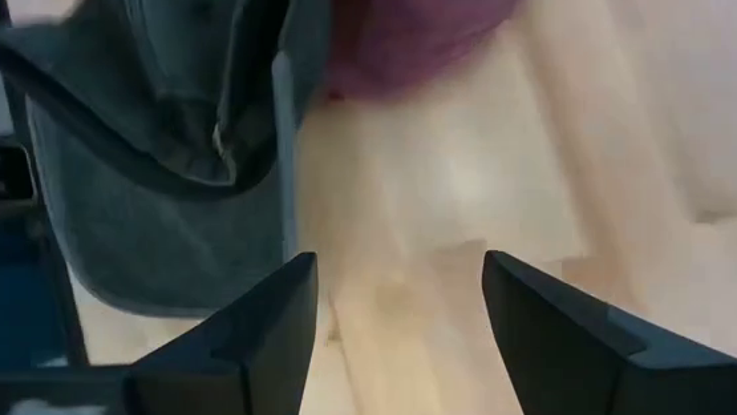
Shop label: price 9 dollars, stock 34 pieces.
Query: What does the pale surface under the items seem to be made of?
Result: Light-coloured wood
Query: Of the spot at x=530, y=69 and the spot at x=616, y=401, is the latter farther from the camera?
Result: No.
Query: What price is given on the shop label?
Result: The price given is 9 dollars.
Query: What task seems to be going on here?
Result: A gripper seems to be handling or sorting soft items on a table.
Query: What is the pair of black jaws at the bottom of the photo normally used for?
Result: Gripping and picking things up
